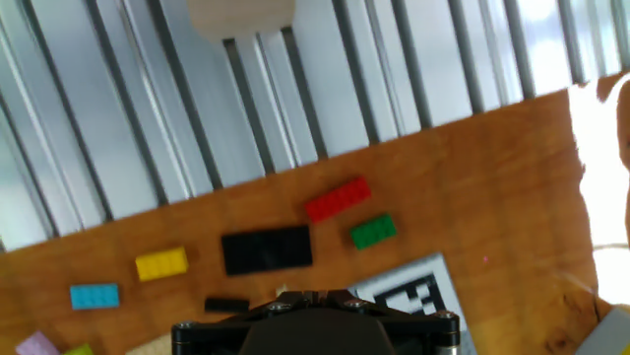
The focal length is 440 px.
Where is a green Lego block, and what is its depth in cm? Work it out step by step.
Location: (377, 230)
Endpoints: (353, 240), (393, 223)
Apparent size = sqrt((393 - 353)**2 + (240 - 223)**2) = 43 px
True size ~ 3.2 cm
Distance = focal length * true size / apparent size = 440 * 3.2 / 43 = 32.7 cm
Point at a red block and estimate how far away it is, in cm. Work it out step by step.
Location: (352, 192)
Endpoints: (308, 215), (367, 186)
Apparent size = sqrt((367 - 308)**2 + (215 - 186)**2) = 66 px
True size ~ 4.8 cm
Distance = focal length * true size / apparent size = 440 * 4.8 / 66 = 32.0 cm
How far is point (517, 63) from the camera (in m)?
0.328
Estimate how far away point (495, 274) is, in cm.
35.3
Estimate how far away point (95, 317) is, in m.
0.329
